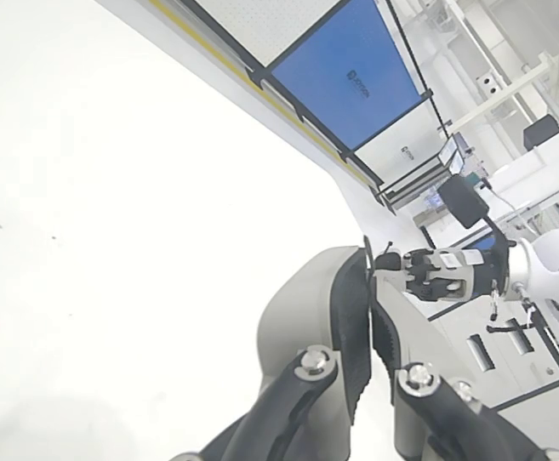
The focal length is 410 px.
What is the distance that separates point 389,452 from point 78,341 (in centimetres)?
33.5

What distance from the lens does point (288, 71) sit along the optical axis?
2.683m

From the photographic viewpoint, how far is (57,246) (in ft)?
0.839

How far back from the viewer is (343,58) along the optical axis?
2.694m

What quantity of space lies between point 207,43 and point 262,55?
14.70 inches

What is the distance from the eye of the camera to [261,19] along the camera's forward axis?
2350mm

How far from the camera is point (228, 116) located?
56.3 cm

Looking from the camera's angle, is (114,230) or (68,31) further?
(68,31)

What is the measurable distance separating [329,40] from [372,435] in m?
2.602

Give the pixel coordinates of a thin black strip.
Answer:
(367, 245)

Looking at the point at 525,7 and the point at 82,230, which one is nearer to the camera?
the point at 82,230

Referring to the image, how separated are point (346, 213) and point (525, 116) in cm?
498.6

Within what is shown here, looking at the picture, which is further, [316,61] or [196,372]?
[316,61]

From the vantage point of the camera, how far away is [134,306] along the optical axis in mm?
270

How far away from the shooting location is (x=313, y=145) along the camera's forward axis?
3057 millimetres

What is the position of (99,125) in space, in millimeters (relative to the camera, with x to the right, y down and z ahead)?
(-135, -79, 350)

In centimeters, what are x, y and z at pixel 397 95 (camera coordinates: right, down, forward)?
(94.7, -107.3, 307.0)

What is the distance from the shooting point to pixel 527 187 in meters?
3.429
